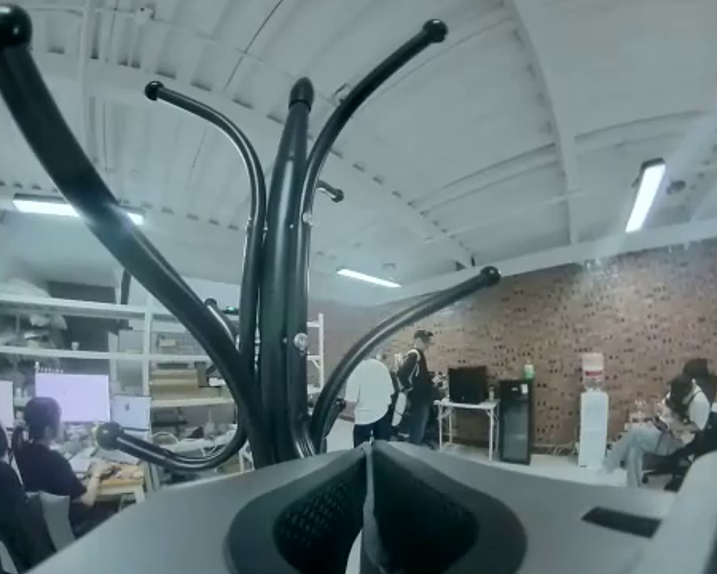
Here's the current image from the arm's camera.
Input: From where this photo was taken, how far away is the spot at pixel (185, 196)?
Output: Its depth is about 194.7 cm.
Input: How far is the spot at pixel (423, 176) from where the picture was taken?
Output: That's 198.5 cm.
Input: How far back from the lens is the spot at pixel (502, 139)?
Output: Depth: 150.7 cm.
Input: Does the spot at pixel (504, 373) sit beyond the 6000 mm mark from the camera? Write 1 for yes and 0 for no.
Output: 0
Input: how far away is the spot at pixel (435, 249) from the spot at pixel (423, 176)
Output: About 145.7 cm, straight-line.
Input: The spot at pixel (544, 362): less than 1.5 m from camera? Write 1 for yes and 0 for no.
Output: 0
